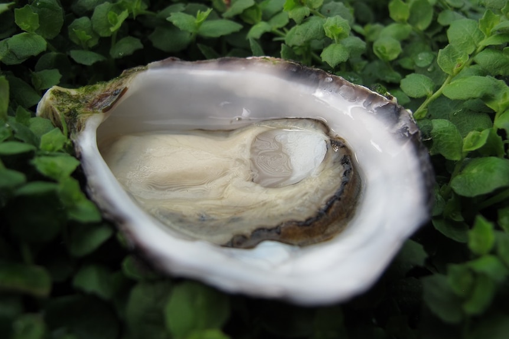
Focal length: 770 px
pixel x=240, y=66 depth from viewpoint: 179 millimeters
the green leaf at x=470, y=87 depth from viewpoint: 168 millimeters
depth reading for the plant stem at x=432, y=97: 178 millimeters
pixel x=303, y=286 or pixel x=245, y=199 in front: Pixel x=303, y=286
camera range to pixel x=423, y=22: 205 millimeters
Distance (the plant stem at x=432, y=97, pixel x=245, y=199): 50 millimeters
